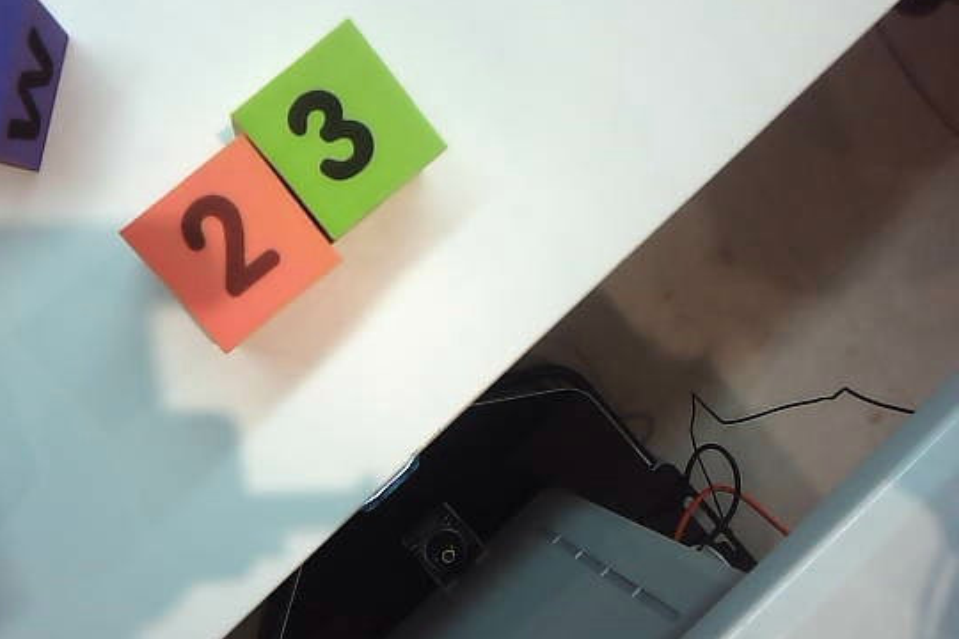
The real-world width of the lime green block near (338,125) is close to 49 mm.
The range from the camera to the lime green block near (338,125) is 260 mm.
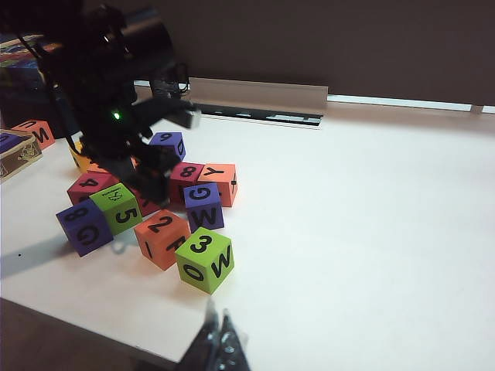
The range from the camera to the orange block near (160,235) is 451 mm.
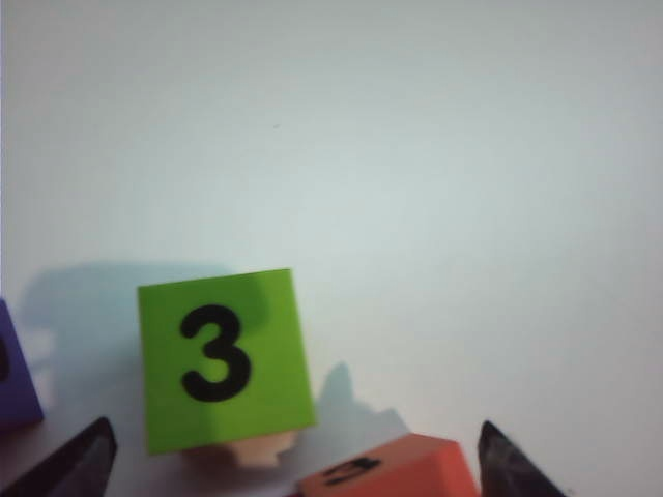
The range from the camera to the orange block near (415,465) is 145 mm.
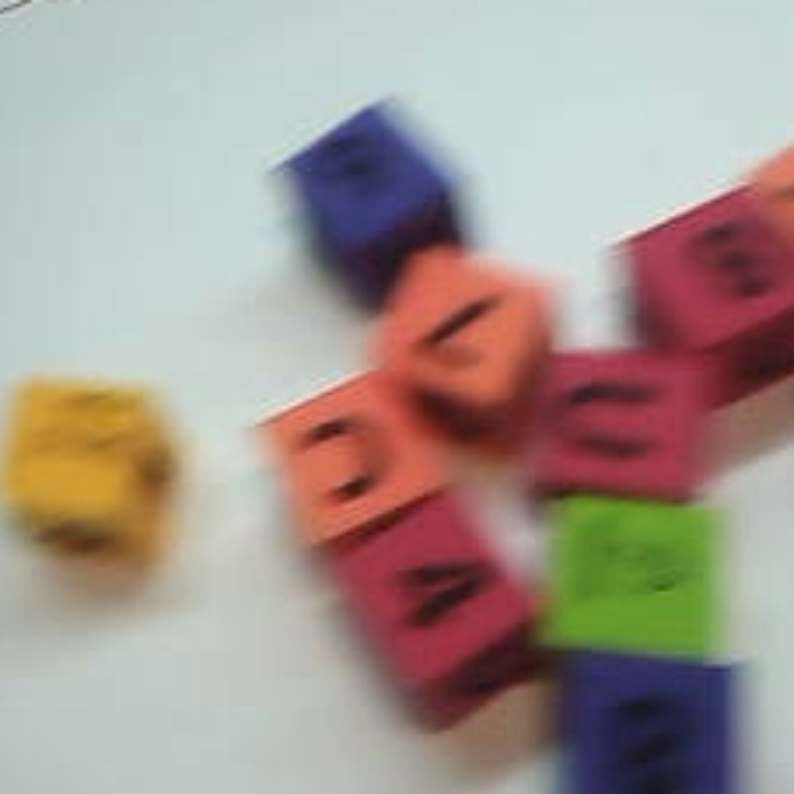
The range from the camera to the lime green block near (634,578) is 488 mm.
